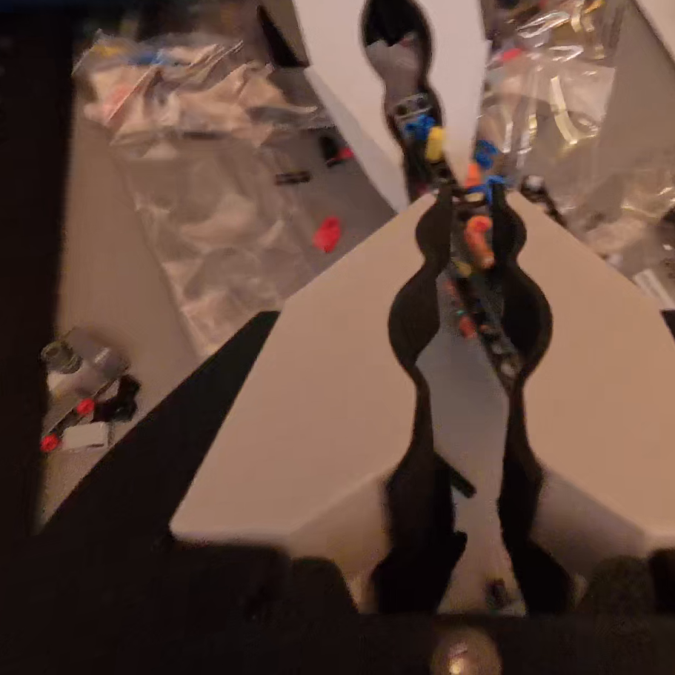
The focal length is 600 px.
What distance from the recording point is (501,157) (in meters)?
0.275

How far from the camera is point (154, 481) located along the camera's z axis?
7.8cm

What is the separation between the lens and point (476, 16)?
0.192m

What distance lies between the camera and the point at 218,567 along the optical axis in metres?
0.068

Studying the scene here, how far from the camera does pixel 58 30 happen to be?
13.23 inches

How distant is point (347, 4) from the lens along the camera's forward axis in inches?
7.57

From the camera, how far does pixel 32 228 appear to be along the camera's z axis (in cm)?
28.5

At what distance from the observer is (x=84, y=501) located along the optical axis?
78 millimetres

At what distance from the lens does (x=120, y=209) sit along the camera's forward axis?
0.987 feet
